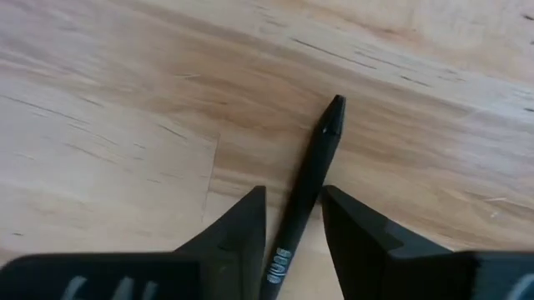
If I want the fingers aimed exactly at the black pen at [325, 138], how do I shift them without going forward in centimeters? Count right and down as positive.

[0.9, -2.5]

